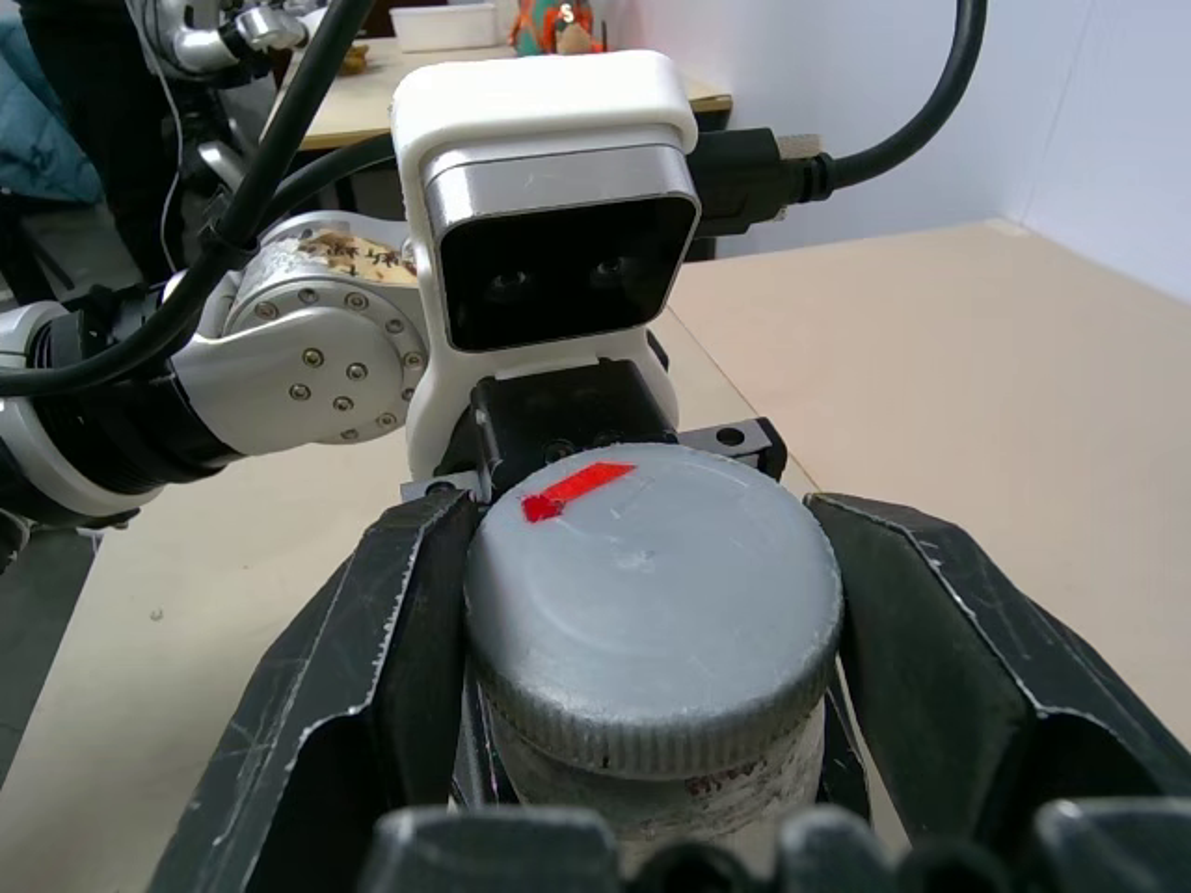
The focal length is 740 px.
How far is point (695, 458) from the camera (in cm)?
10.5
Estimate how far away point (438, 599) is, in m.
0.079
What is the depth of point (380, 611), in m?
0.067
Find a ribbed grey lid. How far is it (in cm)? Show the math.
Pixel: (646, 603)
Endpoints: (469, 611), (840, 611)
Span in pixels = 840 - 469 = 371 px
Physical span ≈ 4.3 cm
Depth = focal length × physical span / span in pixels = 740 × 4.3 / 371 = 8.6 cm
